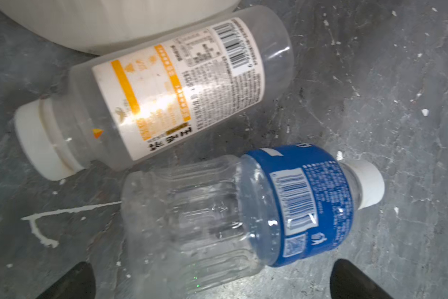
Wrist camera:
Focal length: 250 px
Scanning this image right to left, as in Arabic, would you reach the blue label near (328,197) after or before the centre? before
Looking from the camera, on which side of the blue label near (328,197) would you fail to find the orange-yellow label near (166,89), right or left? right
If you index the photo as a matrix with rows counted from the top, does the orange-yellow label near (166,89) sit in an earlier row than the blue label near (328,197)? yes
